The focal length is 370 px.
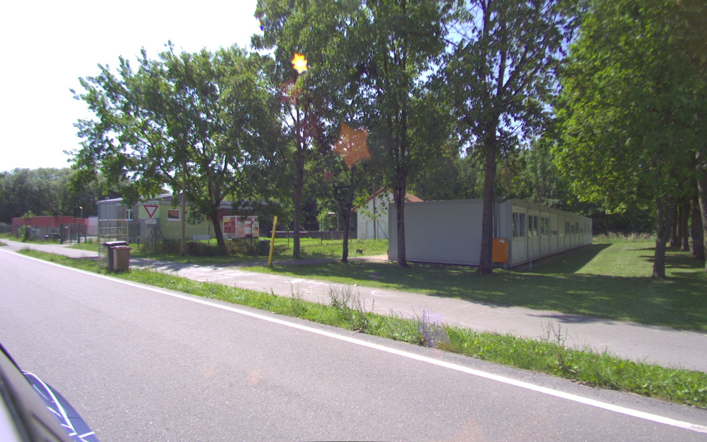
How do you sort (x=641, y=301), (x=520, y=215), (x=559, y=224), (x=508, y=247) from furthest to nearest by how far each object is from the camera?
(x=559, y=224) → (x=520, y=215) → (x=508, y=247) → (x=641, y=301)

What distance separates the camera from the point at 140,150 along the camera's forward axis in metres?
25.6

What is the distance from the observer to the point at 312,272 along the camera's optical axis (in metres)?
12.6

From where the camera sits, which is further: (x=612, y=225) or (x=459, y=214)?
(x=612, y=225)

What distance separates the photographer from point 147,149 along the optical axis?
25.4 meters

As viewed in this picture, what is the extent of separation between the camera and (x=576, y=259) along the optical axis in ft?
67.1

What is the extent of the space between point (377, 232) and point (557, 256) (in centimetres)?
1649

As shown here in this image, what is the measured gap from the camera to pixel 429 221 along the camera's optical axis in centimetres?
1768

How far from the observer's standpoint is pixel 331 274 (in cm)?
1201

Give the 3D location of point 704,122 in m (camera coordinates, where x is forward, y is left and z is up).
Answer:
(8.85, -8.60, 2.27)

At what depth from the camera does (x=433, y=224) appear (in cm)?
1753

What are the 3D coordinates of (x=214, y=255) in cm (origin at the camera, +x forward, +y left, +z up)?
(2412, 878, -225)

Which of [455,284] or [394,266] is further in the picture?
[394,266]

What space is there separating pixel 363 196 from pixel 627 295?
12645 mm

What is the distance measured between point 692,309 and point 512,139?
650 cm

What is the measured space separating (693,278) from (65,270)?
21245mm

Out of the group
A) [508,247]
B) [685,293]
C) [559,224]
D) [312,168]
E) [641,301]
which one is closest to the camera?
[641,301]

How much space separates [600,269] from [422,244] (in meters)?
7.39

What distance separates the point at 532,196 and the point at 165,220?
31260 mm

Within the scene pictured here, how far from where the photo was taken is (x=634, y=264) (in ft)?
56.7

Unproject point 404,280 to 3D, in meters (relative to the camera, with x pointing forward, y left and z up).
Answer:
(11.17, -1.72, -1.79)

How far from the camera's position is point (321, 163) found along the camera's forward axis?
1753 centimetres

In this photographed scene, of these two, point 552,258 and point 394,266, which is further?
point 552,258
